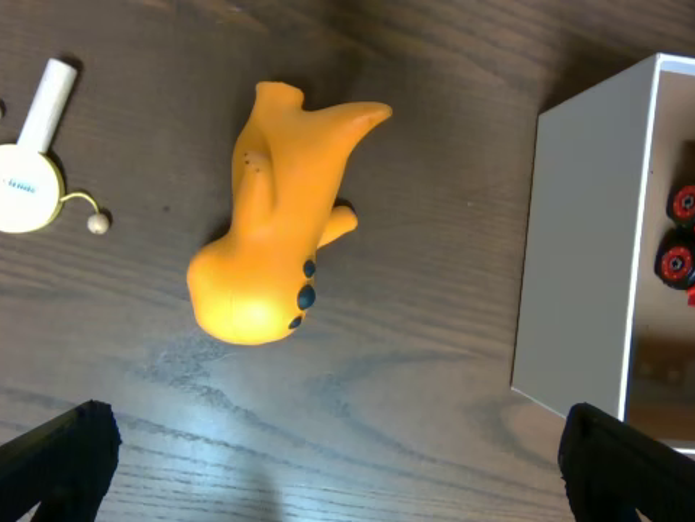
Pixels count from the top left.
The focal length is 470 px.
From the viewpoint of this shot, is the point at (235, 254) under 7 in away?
no
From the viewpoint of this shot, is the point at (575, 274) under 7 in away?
no
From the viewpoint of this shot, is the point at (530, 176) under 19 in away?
yes
